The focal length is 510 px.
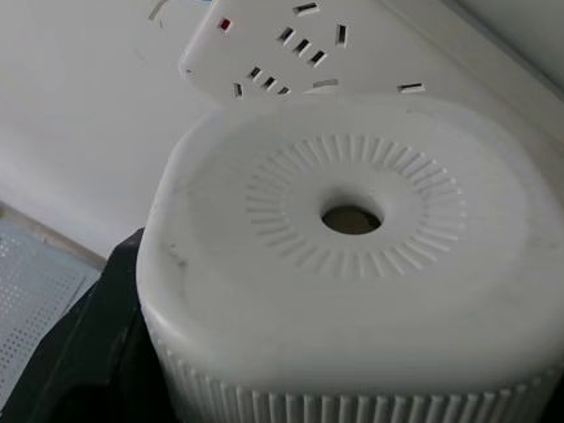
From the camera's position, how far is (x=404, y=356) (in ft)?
0.18

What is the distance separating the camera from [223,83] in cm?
17.7

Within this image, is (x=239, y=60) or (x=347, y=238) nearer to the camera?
(x=347, y=238)

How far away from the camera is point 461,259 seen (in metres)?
0.06

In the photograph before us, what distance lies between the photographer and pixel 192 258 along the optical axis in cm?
6.2

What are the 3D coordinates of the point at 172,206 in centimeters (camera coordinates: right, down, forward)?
(-1.4, -0.1, 6.7)

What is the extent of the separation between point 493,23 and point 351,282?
133 mm

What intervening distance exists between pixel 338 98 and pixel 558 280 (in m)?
0.04

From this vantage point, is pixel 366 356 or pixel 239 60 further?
pixel 239 60

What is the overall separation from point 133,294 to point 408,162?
4.3cm

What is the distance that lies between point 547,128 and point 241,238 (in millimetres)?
128

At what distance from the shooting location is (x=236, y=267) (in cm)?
6.2

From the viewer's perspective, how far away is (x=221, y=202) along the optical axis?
0.07m

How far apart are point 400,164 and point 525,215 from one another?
1.8cm

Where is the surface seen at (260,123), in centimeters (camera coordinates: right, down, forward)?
(-0.3, -1.4, 7.8)

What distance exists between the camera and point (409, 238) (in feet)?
0.22

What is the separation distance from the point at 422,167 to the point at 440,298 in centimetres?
2.2

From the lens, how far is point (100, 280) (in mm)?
71

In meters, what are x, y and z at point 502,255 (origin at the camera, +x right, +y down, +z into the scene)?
(0.027, 0.005, 0.062)

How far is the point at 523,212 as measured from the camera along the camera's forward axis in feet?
0.21
